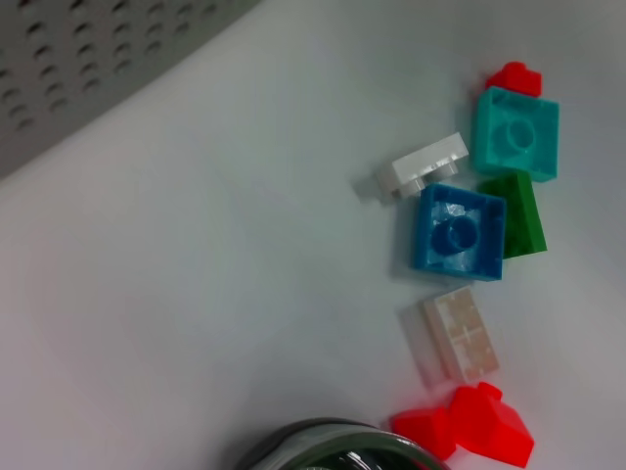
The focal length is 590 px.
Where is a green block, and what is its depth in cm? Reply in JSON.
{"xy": [524, 239], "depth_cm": 22.4}
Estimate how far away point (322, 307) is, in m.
0.21
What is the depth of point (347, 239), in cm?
21.7
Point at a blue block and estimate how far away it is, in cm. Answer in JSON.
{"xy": [460, 235], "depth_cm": 22.3}
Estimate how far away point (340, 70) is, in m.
0.23
